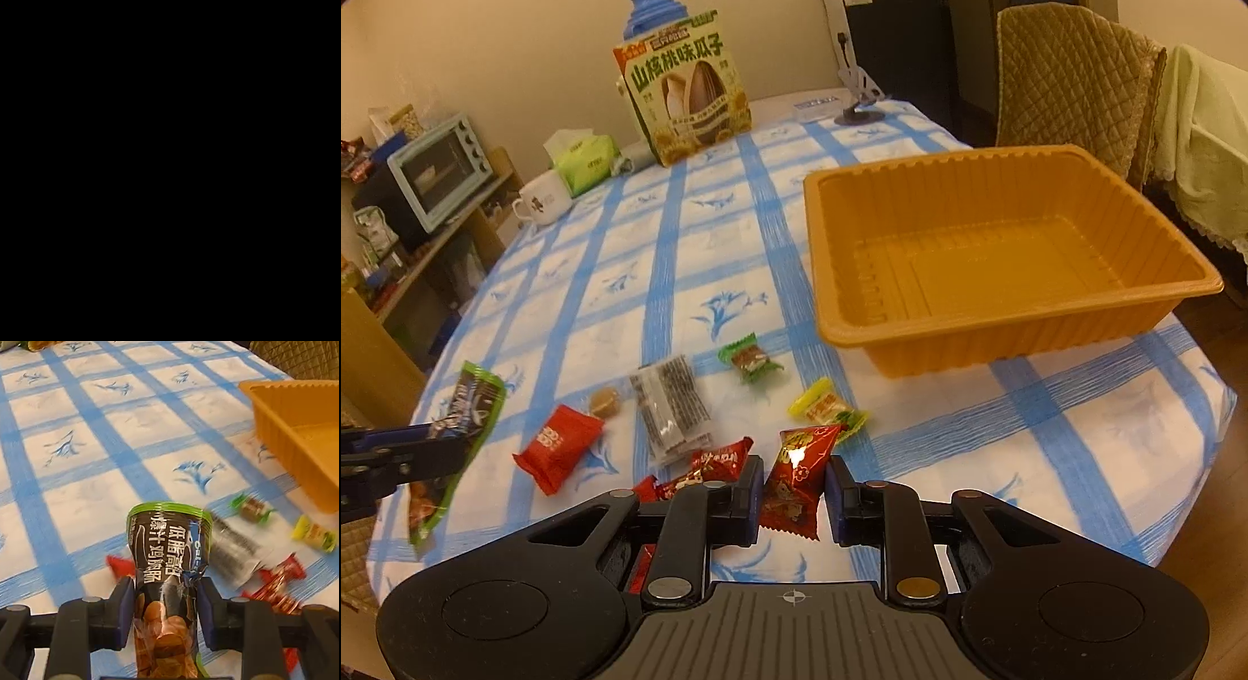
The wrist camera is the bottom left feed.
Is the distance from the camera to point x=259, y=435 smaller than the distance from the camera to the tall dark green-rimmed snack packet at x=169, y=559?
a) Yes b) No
b)
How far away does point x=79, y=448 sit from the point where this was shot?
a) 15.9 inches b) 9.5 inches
a)
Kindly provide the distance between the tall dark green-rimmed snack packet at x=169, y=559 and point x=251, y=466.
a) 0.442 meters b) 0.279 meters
b)
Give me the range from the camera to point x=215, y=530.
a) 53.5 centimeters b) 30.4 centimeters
b)
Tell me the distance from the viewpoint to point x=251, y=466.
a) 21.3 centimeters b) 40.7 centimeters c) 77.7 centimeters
b)
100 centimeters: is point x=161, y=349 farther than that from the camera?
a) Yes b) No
b)
